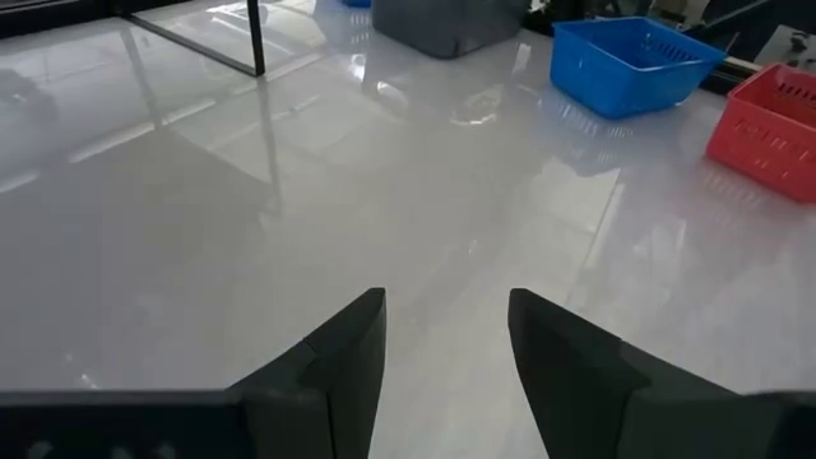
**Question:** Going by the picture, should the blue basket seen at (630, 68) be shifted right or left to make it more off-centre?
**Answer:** right

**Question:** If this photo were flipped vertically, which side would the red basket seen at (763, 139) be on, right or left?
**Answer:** right

